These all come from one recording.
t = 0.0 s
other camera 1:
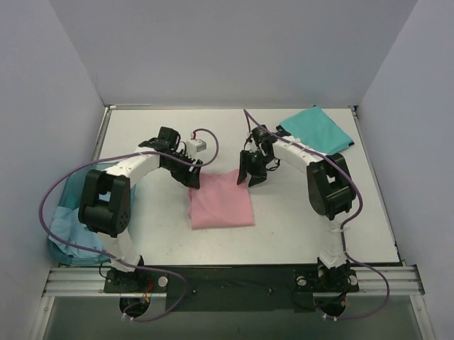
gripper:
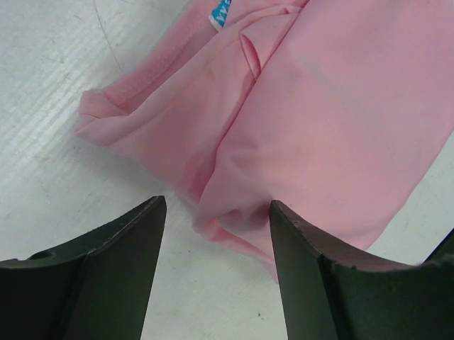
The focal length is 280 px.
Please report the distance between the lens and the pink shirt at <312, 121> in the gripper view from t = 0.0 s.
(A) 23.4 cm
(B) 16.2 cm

B

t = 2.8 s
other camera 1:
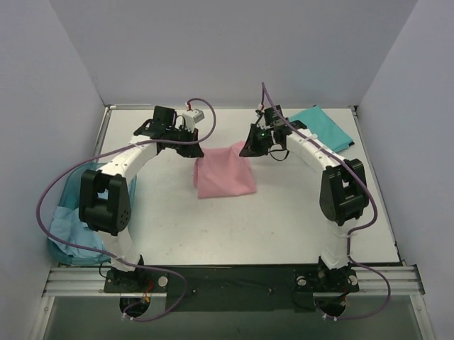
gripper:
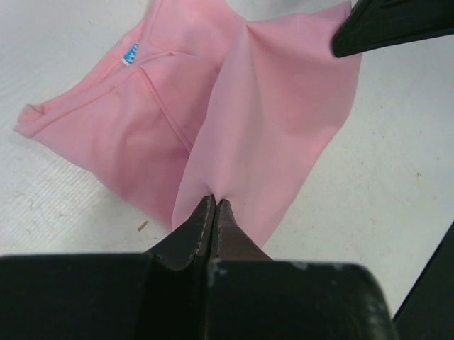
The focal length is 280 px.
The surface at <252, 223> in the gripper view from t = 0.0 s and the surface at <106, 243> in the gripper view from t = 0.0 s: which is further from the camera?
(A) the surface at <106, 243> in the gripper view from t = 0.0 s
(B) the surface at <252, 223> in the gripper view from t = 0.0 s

B

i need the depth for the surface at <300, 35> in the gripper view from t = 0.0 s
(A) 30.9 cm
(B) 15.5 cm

B

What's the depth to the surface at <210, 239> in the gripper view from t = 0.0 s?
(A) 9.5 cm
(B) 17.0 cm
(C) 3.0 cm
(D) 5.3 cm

B

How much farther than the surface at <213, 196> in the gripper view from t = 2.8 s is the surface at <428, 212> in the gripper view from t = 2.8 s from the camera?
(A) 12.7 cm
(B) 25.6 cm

B

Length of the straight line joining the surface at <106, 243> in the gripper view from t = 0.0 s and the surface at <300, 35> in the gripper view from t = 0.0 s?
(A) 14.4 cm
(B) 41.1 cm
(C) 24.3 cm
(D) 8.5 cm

A

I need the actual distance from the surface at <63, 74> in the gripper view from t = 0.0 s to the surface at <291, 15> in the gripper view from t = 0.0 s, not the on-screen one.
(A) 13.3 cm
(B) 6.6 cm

A

